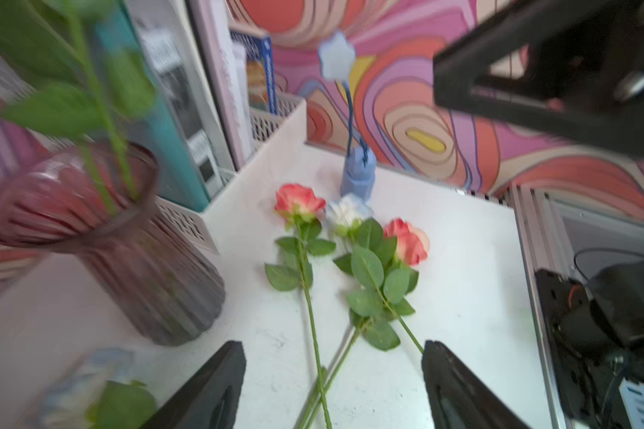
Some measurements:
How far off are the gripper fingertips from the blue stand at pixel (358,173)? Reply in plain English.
35.8 cm.
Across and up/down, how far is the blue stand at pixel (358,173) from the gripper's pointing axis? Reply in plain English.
You'd move 4.8 cm right and 4.3 cm down.
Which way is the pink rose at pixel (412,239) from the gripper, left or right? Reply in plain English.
Right for the pink rose at pixel (412,239).
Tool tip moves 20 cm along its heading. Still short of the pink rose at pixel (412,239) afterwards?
yes
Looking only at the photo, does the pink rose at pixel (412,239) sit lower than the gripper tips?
No.
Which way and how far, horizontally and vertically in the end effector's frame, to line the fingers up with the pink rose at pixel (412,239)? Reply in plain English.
Move 12.1 cm right and 10.6 cm down.
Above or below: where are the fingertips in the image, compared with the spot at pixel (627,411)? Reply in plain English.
The fingertips appear above the spot at pixel (627,411) in the image.
